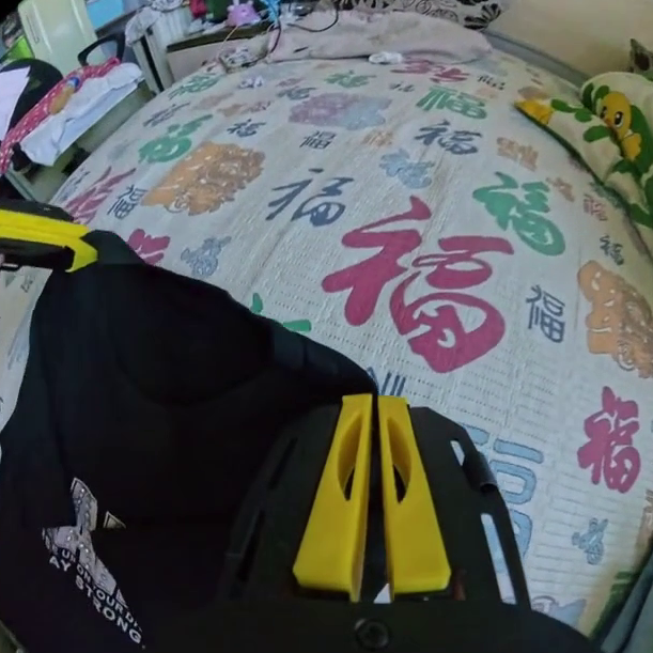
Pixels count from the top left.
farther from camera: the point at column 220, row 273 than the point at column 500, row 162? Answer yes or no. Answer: no
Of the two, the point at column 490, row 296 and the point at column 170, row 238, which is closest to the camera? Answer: the point at column 490, row 296
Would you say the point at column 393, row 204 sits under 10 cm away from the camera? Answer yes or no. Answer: no
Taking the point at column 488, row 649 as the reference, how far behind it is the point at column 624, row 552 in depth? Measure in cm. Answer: 11.9 cm
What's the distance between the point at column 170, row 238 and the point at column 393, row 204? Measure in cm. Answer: 26.0 cm
